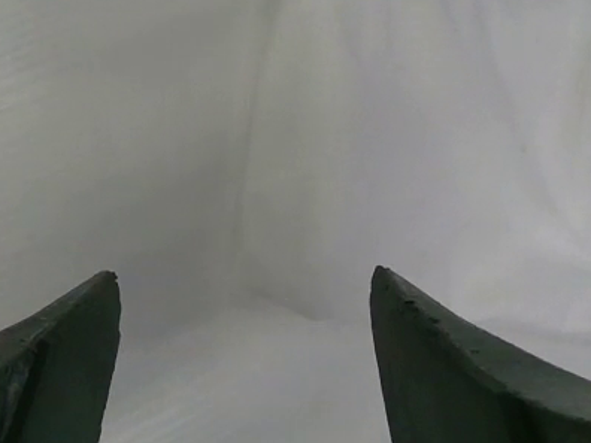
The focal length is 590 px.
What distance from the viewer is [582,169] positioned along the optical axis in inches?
10.70

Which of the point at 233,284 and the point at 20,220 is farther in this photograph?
the point at 233,284

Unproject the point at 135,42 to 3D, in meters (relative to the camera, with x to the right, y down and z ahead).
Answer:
(-0.054, -0.060, 0.192)

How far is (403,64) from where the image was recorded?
230 mm

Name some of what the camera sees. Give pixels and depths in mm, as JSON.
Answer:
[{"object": "white shirt", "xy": [500, 100], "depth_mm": 250}]

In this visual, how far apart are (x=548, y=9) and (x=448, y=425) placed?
218 millimetres

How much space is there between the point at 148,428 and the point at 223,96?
12.4 centimetres

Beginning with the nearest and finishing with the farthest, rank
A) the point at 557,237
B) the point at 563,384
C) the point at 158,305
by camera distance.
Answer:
the point at 563,384 → the point at 158,305 → the point at 557,237

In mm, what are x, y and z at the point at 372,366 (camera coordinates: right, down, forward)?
(31, 60, 245)

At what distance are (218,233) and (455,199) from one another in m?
0.102

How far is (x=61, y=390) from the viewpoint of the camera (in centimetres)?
10.0

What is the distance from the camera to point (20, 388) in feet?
0.270

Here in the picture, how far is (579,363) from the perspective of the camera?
28.9cm

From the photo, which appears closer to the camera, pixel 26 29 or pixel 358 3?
pixel 26 29

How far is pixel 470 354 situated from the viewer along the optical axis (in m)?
0.095

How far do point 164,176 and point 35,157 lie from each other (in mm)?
43

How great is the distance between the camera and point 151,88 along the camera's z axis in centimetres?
19.6

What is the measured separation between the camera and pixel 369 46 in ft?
0.733
